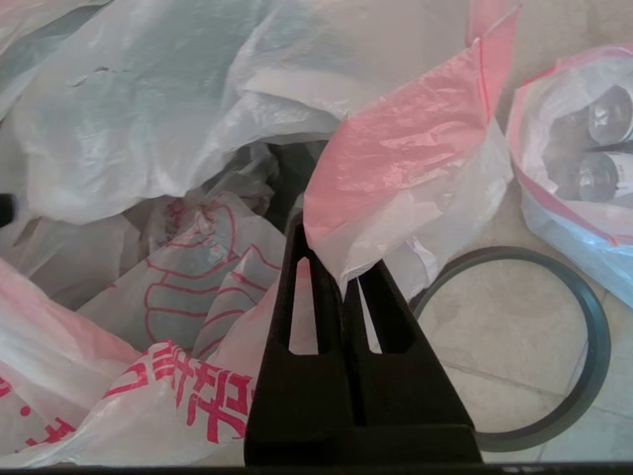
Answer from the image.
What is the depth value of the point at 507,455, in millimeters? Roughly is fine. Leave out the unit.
555
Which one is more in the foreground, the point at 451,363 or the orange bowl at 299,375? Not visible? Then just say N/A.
N/A
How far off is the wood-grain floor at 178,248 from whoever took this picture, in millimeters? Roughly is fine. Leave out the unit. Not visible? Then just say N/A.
N/A
